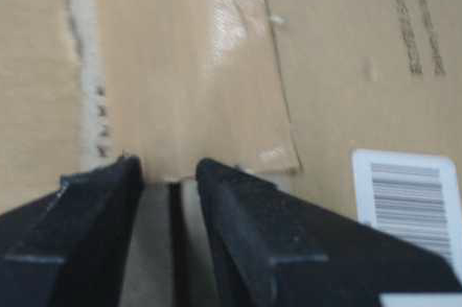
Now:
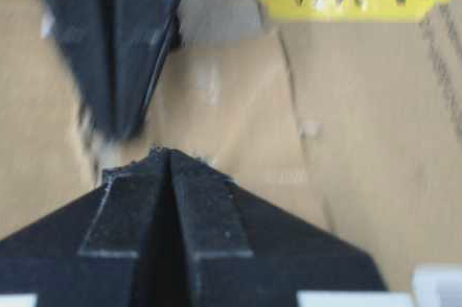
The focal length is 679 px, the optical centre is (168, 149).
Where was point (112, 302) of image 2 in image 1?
on the gripper
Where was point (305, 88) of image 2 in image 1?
out of view
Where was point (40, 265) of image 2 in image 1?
on the gripper
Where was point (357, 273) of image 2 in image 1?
on the gripper
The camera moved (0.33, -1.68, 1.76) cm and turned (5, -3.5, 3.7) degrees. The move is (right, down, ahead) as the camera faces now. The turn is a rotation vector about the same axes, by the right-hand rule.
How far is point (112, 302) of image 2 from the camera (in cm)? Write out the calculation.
Same point in image 1: it moves with the camera, so can't triangulate
Depth ~ 8.3 cm
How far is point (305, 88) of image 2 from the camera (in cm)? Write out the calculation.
Same point in image 1: out of view, so can't triangulate
Depth ~ 18.2 cm
